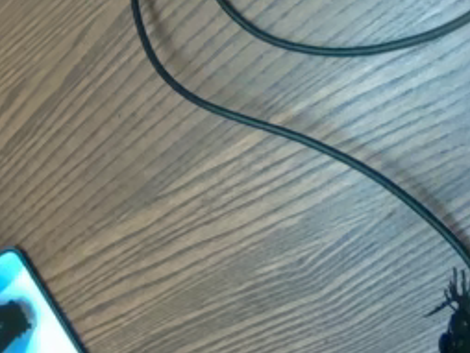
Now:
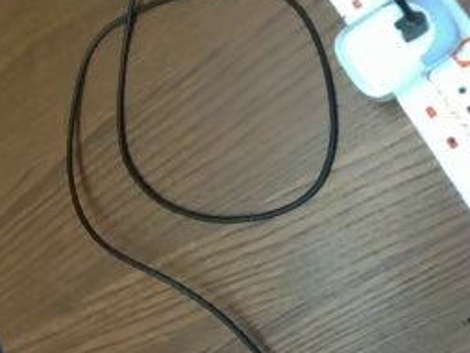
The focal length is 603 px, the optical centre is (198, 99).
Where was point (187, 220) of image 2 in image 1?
[312, 59]
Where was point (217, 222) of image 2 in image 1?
[356, 56]
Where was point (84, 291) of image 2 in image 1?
[174, 172]
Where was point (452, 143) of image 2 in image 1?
out of view
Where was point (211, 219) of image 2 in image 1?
[347, 52]
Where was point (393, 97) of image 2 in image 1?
out of view
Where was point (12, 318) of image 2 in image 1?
[81, 218]
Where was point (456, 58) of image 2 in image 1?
out of view
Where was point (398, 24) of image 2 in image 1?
out of view
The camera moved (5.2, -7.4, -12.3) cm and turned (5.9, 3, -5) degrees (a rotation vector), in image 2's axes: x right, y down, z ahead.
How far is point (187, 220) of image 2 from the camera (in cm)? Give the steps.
Match in image 1: (312, 59)
Lens distortion: small
With the camera's turn undone = (312, 59) rotated by (-5.9, -3, 5) degrees = (280, 130)
Parallax in x = 280 − 187 = 93 px
Pixels from centre = 280 − 198 = 82 px
Depth = (focal length × move right − pixels from centre × move ahead) / parallax = (603 × 5.2 − 82 × (-12.3)) / 93 = (3135.6 − (-1008.6)) / 93 = 4144.2 / 93 = 44.6 cm
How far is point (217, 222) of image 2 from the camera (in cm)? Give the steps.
Match in image 1: (356, 56)
Lens distortion: small
With the camera's turn undone = (356, 56) rotated by (-5.9, -3, 5) degrees = (323, 131)
Parallax in x = 323 − 217 = 106 px
Pixels from centre = 323 − 198 = 125 px
Depth = (focal length × move right − pixels from centre × move ahead) / parallax = (603 × 5.2 − 125 × (-12.3)) / 106 = (3135.6 − (-1537.5)) / 106 = 4673.1 / 106 = 44.1 cm
